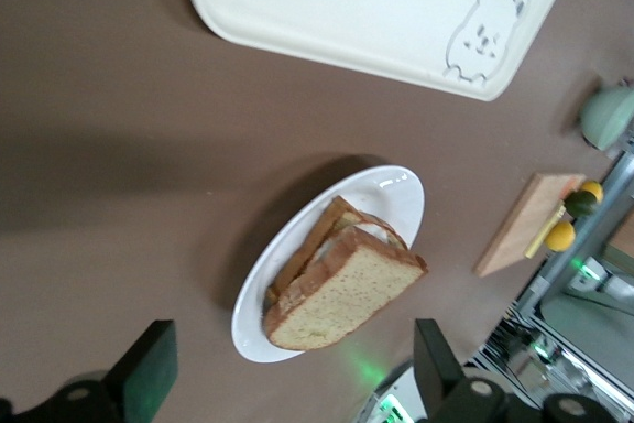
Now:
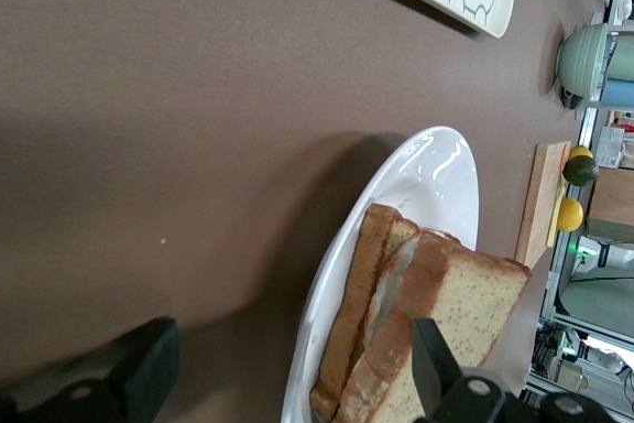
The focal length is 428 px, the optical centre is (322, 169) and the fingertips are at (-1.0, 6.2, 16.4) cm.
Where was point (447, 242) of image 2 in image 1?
[360, 236]
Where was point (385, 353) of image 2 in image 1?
[309, 281]
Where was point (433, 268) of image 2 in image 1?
[348, 247]
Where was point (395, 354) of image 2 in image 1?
[314, 283]
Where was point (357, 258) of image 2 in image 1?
[318, 224]
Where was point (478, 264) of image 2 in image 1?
[379, 253]
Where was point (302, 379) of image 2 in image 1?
[261, 278]
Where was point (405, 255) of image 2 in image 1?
[343, 232]
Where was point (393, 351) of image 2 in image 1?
[313, 282]
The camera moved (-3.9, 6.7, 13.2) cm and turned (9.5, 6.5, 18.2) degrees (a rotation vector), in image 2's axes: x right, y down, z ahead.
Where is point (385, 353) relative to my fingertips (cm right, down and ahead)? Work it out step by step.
Match in image 1: (309, 281)
Lens distortion: small
With the camera's turn undone = (309, 281) rotated by (-9.5, -6.5, -18.2) degrees = (308, 367)
Parallax in x = 308 - 385 = -77 px
Pixels from centre = 308 - 322 = -14 px
Depth = (focal length * move right - pixels from centre * move ahead) / parallax = (428 * (-3.9) - (-14) * 13.2) / (-77) = (-1669.2 - (-184.8)) / (-77) = -1484.4 / (-77) = 19.3 cm
Right of the camera = (x - centre x) * depth / focal length = (385 - 322) * 19.3 / 428 = 2.8 cm
Down from the camera = (y - centre y) * depth / focal length = (353 - 169) * 19.3 / 428 = 8.3 cm
From the fingertips = (right, down, depth) - fingertips = (2.8, 8.3, 19.3) - (-1.0, 6.2, 16.4) = (3.8, 2.1, 2.9) cm
Would the fingertips close on that exact spot? no
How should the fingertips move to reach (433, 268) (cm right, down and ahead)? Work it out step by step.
Match in image 1: (348, 247)
Lens distortion: small
With the camera's turn undone = (348, 247) rotated by (-9.5, -6.5, -18.2) degrees = (336, 317)
Parallax in x = 336 - 433 = -97 px
Pixels from centre = 336 - 322 = 14 px
Depth = (focal length * move right - pixels from centre * move ahead) / parallax = (428 * (-3.9) - 14 * 13.2) / (-97) = (-1669.2 - 184.8) / (-97) = -1854 / (-97) = 19.1 cm
Right of the camera = (x - centre x) * depth / focal length = (433 - 322) * 19.1 / 428 = 5.0 cm
Down from the camera = (y - centre y) * depth / focal length = (268 - 169) * 19.1 / 428 = 4.4 cm
From the fingertips = (right, down, depth) - fingertips = (5.0, 4.4, 19.1) - (-1.0, 6.2, 16.4) = (6.0, -1.8, 2.7) cm
Would the fingertips close on that exact spot? no
